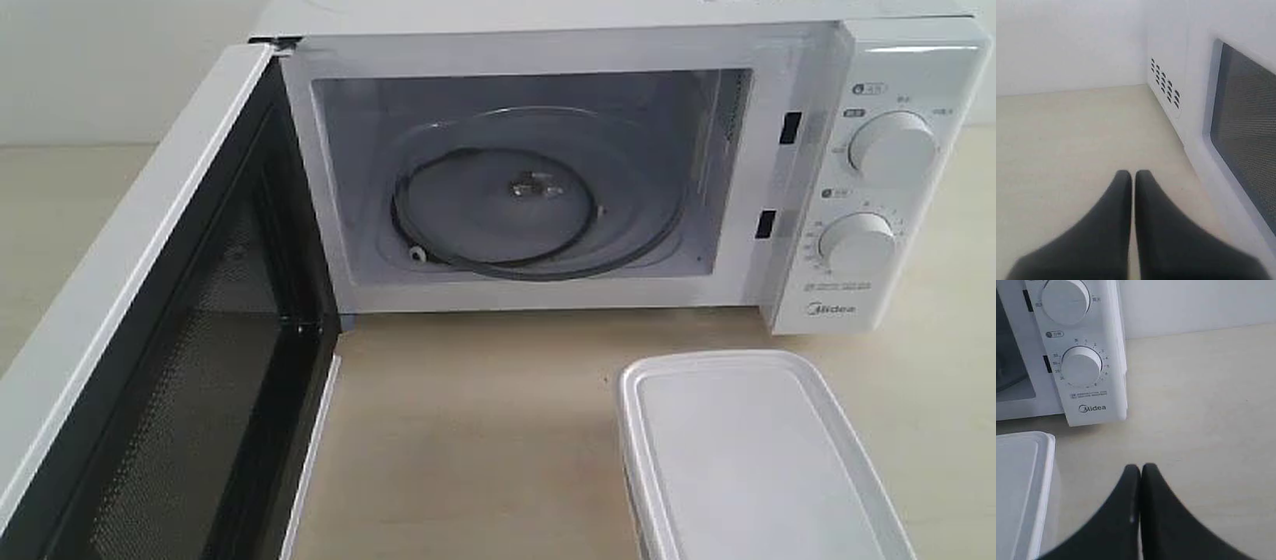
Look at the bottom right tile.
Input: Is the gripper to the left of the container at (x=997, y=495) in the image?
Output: No
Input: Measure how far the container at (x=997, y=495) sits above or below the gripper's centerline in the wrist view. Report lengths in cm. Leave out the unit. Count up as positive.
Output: -9.4
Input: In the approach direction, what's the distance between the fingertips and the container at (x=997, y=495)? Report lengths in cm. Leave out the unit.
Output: 11.8
